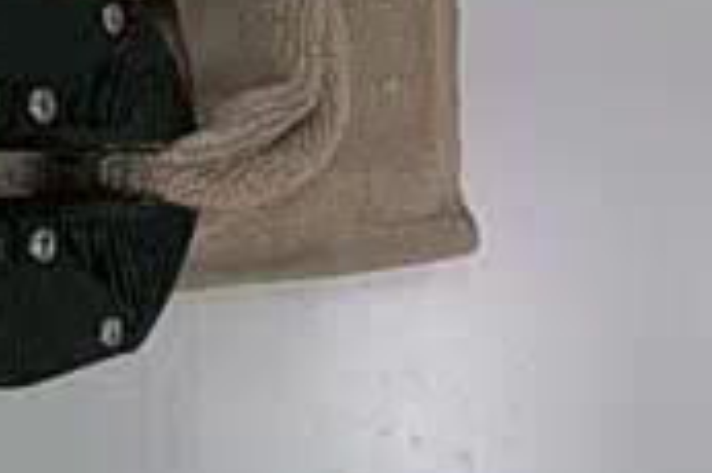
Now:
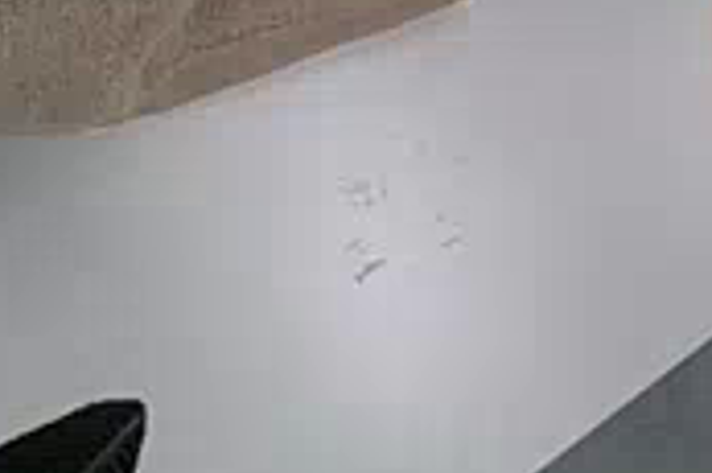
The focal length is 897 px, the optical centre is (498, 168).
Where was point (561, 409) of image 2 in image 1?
out of view
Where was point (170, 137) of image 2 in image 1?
[88, 425]
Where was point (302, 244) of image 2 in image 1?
out of view
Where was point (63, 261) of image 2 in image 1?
out of view
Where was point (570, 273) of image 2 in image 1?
out of view
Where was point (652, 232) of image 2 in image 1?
out of view
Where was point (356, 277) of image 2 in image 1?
out of view
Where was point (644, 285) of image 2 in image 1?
out of view
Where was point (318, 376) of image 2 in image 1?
out of view
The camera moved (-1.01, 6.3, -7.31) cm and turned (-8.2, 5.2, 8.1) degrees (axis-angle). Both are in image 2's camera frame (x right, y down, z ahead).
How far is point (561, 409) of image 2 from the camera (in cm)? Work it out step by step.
Same point in image 1: out of view, so can't triangulate
Estimated depth ≈ 47.6 cm
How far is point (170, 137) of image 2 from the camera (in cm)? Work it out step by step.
Same point in image 1: (88, 425)
Lens distortion: small
Corrected for the turn = (88, 425) rotated by (8.2, -5.2, -8.1) degrees = (34, 360)
Disparity in y = 360 − 137 = 223 px
Pixels from centre = 360 − 168 = 192 px
Depth = (focal length × move down − pixels from centre × move ahead) ÷ disparity = (897 × 6.3 − 192 × (-7.31)) ÷ 223 = (5651.1 − (-1403.52)) ÷ 223 = 7054.62 ÷ 223 = 31.6 cm
